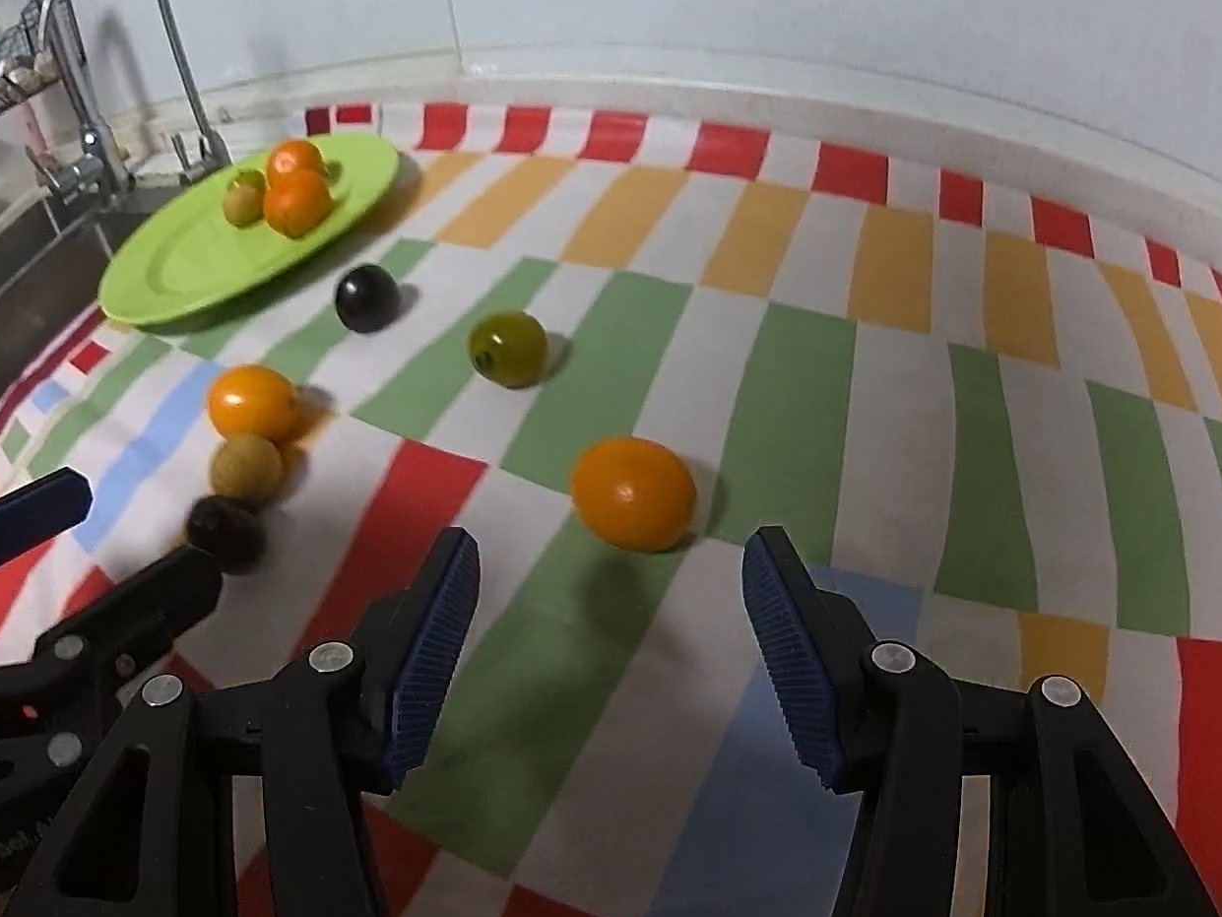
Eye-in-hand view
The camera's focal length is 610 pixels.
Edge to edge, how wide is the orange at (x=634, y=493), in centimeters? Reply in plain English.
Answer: The orange at (x=634, y=493) has a width of 3.6 cm.
